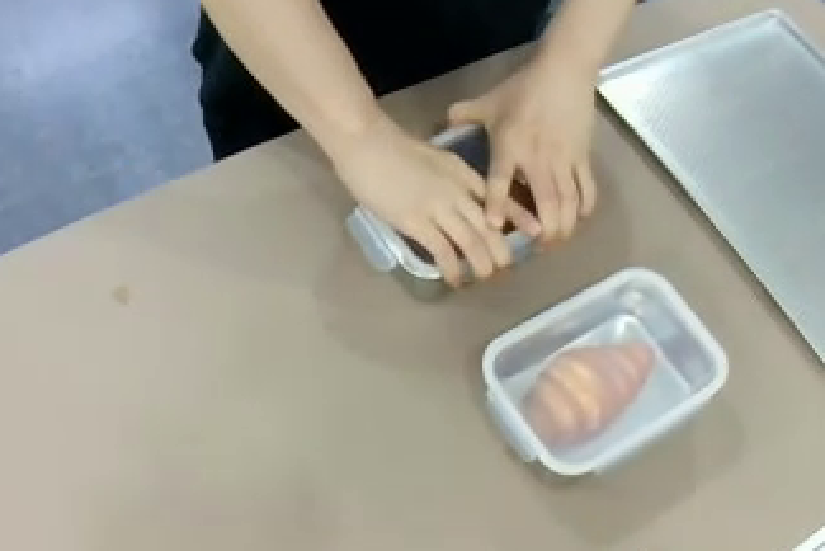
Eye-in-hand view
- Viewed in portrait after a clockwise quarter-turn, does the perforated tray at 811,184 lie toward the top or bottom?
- Bottom.
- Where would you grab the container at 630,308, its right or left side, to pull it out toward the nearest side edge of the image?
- Right.
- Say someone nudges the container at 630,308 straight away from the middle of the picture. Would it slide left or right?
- Right.
